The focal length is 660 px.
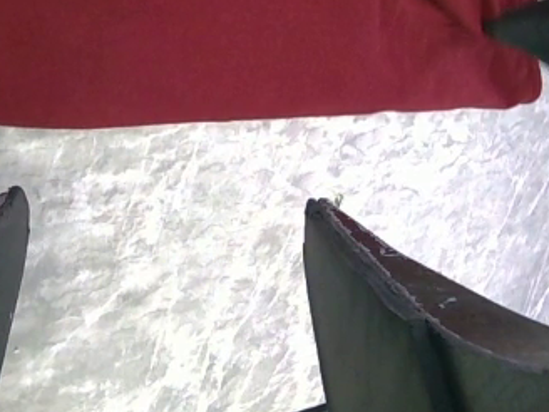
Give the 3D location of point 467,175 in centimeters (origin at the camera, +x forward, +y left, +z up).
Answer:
(57.7, -16.1, 2.8)

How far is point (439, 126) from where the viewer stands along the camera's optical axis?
1.722 ft

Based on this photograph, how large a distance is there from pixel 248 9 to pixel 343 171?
148 millimetres

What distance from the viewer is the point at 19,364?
12.25 inches

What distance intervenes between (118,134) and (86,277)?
73mm

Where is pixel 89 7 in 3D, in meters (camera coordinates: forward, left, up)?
(0.280, 0.083, 0.089)

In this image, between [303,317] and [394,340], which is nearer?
[394,340]

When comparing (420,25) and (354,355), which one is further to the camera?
(420,25)

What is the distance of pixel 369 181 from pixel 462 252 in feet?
0.56

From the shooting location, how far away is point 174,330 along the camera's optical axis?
0.38 m

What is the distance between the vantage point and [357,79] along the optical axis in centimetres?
42.2

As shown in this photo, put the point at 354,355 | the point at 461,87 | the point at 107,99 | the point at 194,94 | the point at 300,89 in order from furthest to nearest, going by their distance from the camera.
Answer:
the point at 461,87, the point at 300,89, the point at 194,94, the point at 107,99, the point at 354,355

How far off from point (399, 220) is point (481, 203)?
0.13m

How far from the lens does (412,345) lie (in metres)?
0.08

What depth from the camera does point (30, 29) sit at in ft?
0.86

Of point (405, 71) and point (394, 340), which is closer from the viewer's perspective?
point (394, 340)

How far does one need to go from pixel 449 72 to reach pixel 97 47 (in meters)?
0.30

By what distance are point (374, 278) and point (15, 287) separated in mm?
82

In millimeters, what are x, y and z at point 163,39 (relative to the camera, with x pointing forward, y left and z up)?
(313, 54, 82)

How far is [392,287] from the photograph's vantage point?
0.10 meters

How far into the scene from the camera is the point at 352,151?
45.4cm

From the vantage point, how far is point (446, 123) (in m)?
0.53

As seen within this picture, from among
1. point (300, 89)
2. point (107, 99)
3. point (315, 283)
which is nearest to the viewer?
point (315, 283)
